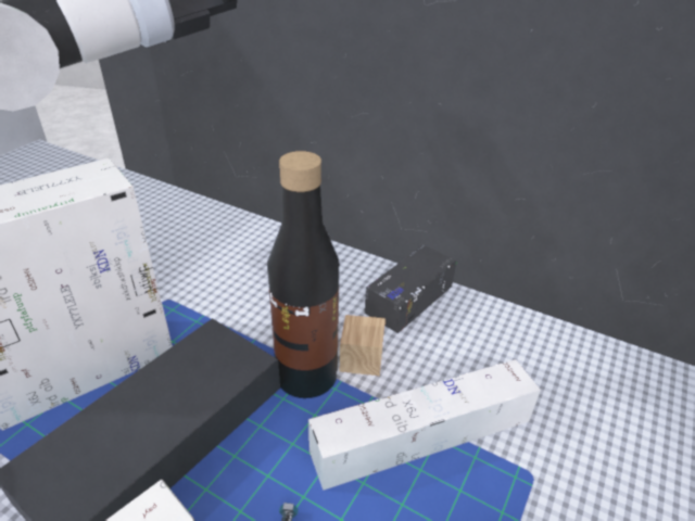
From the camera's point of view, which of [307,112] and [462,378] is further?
[307,112]

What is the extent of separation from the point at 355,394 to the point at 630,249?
0.43m

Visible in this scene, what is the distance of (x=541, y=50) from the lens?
62.9 centimetres

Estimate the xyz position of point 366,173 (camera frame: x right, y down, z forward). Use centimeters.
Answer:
(3.0, -13.6, 84.4)

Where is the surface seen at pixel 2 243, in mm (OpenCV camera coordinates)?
(-250, -12, 394)

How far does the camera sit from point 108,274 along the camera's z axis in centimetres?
45.8

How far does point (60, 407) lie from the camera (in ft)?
1.62

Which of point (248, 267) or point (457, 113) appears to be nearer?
point (248, 267)

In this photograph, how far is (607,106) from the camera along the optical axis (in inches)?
24.65

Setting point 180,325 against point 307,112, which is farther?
point 307,112

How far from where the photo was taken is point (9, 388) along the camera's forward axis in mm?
456

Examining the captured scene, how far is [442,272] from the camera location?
1.986 ft

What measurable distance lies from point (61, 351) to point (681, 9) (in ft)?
2.21

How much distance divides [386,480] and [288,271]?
189 mm

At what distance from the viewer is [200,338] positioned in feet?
1.67

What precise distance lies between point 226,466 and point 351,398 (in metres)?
0.13

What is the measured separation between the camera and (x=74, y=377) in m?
0.49
